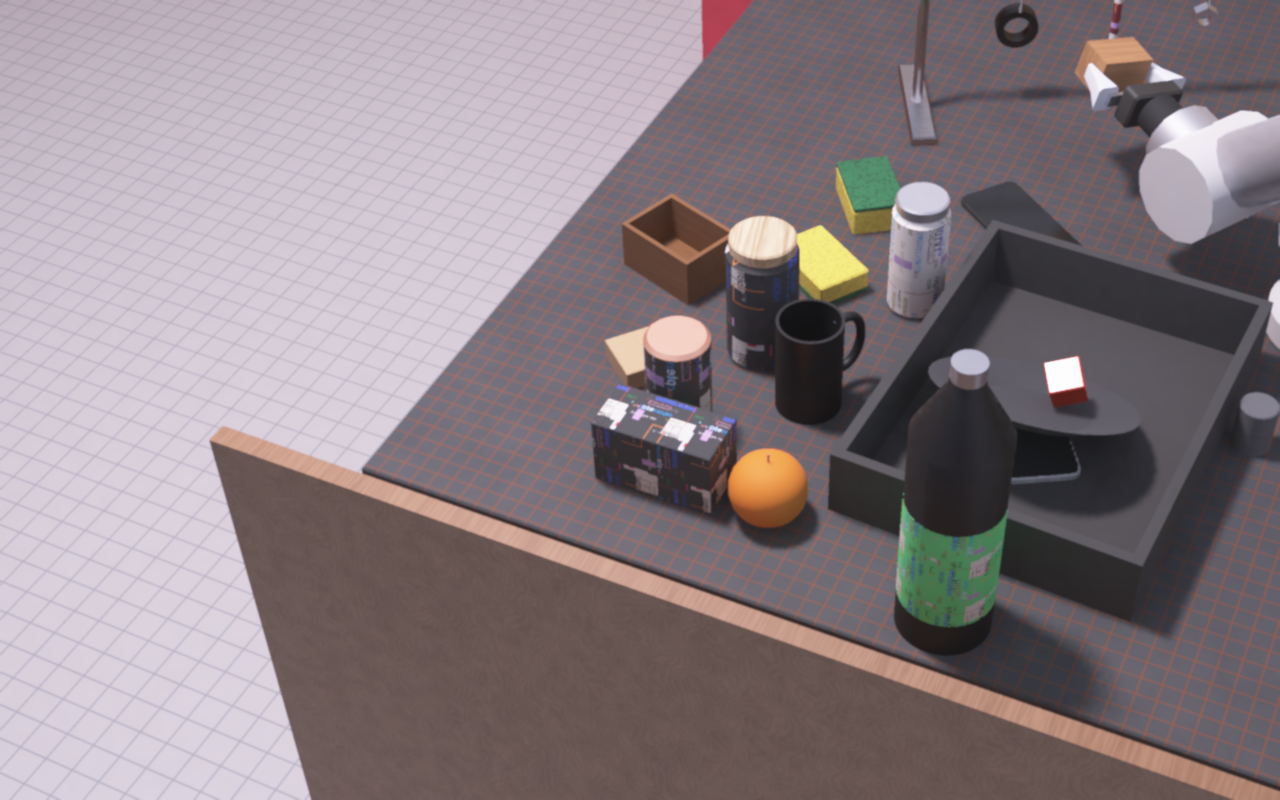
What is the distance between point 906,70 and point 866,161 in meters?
0.237

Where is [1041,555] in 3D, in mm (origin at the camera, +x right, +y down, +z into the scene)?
(361, 140, 1653)

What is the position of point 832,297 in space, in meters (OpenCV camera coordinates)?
(0.207, -0.110, 1.976)

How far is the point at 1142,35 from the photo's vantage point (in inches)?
92.42

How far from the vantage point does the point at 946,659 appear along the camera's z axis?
5.336 ft

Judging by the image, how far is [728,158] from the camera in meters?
2.191

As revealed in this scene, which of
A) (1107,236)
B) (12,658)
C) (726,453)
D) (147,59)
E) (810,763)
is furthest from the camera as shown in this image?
(147,59)

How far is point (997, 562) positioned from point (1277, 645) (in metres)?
0.272

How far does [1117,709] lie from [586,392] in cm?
62.9

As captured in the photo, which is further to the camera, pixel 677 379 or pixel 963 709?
pixel 677 379

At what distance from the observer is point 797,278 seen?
6.073ft

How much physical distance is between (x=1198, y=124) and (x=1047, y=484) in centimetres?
44.9

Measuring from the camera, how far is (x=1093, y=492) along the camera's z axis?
1763 mm

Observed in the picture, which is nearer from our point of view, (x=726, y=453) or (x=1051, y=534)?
(x=1051, y=534)

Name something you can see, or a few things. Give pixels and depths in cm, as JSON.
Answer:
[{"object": "jar", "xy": [918, 248], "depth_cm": 189.2}, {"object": "box", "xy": [664, 448], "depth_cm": 173.1}]

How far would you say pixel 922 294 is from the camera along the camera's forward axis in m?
1.934

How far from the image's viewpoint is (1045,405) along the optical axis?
5.935 ft

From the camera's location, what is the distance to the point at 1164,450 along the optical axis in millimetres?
1800
